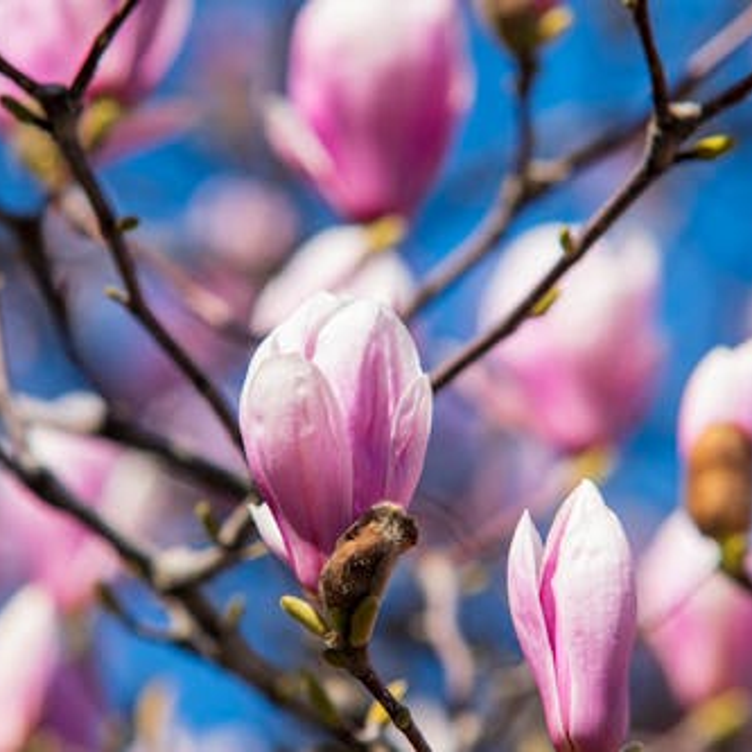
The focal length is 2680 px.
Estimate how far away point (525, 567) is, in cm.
62.9
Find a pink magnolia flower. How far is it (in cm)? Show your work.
Location: (333, 425)
Edges: (299, 581), (360, 299)
Size in the image = √((360 − 299)² + (581 − 299)²) = 289 px
Real size ≈ 6.8 cm
Distance from the camera = focal length × real size / size in the image = 2680 × 6.8 / 289 = 63.1 cm
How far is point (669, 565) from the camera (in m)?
0.89
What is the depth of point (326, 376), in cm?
63.0
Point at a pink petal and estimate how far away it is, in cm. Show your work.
Location: (299, 457)
Edges: (278, 355), (315, 588)
Size in the image = √((315 − 278)² + (588 − 355)²) = 236 px
Real size ≈ 5.5 cm
Distance from the camera = focal length × real size / size in the image = 2680 × 5.5 / 236 = 62.5 cm
